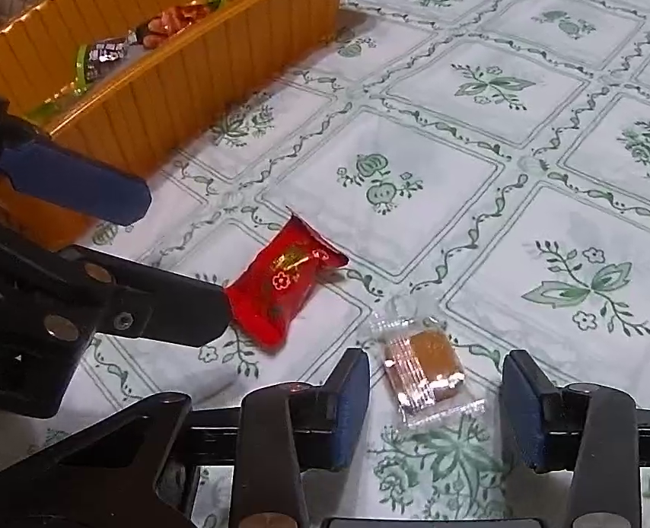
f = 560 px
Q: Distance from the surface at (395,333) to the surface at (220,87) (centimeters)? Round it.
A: 17 cm
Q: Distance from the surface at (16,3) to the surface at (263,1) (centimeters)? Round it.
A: 68 cm
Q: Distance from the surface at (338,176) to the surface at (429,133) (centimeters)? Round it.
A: 5 cm
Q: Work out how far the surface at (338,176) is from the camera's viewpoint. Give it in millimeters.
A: 250 mm
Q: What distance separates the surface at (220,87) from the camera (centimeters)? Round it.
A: 28 cm
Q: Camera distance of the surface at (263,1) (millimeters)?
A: 263 mm
